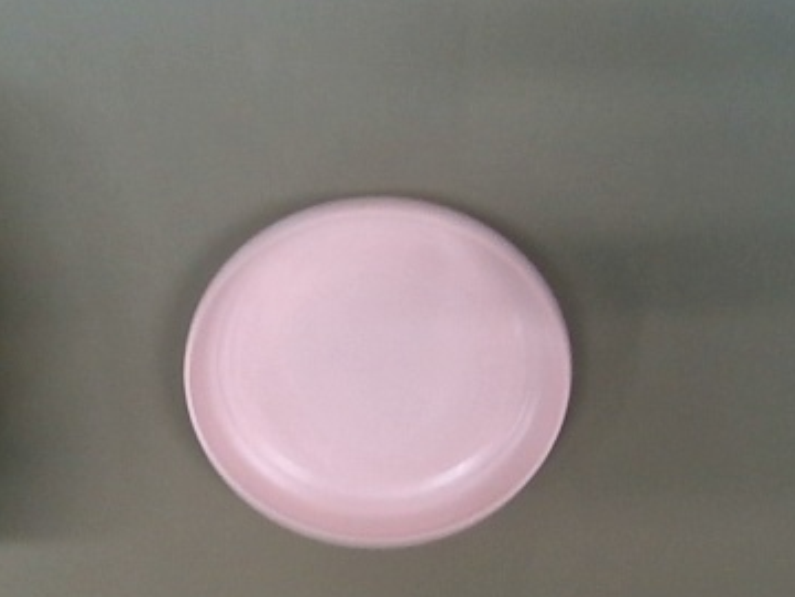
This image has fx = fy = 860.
1. Across, is the pink plate bigger than 9.2cm? Answer yes or no.
Yes.
2. Please report the distance between the lens and the pink plate. Give it in centimetres.
46.1cm.
